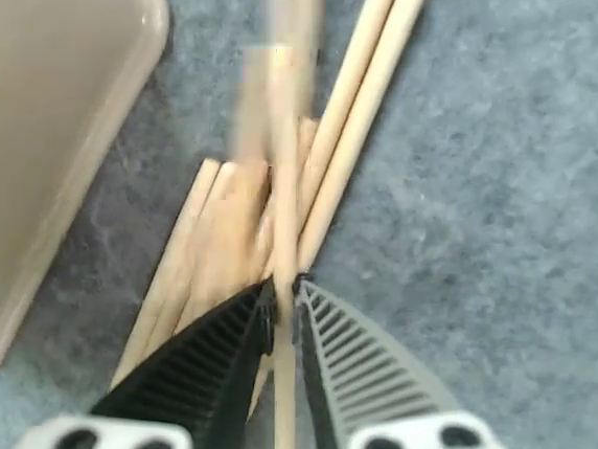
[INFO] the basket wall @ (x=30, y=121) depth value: 95 mm
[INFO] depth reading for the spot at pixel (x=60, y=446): 73 mm
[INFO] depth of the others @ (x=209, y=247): 126 mm
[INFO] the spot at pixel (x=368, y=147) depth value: 116 mm
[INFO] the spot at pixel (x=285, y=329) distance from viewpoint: 126 mm
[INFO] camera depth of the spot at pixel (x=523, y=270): 117 mm
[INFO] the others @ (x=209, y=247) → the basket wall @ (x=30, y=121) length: 51 mm
